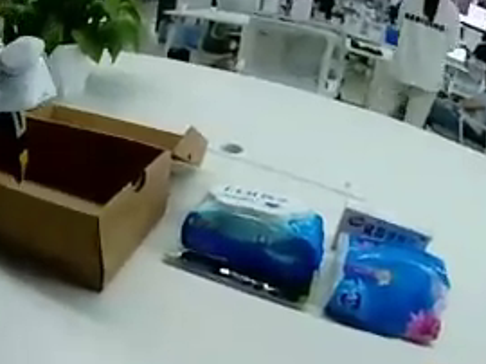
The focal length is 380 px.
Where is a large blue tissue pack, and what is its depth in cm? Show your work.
Pixel: (256, 231)
Endpoints: (196, 209), (322, 259)
Apparent size = sqrt((322 - 196)^2 + (259 - 209)^2) = 136 px
Physical size ≈ 13.6 cm
Distance from the camera = focal length * physical size / apparent size = 380 * 13.6 / 136 = 38.0 cm
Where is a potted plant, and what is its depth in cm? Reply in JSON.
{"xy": [87, 18], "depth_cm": 72.7}
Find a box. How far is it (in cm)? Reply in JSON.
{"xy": [92, 195], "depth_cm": 48.5}
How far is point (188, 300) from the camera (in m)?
0.359
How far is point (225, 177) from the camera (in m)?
0.579
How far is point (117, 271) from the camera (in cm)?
37.5
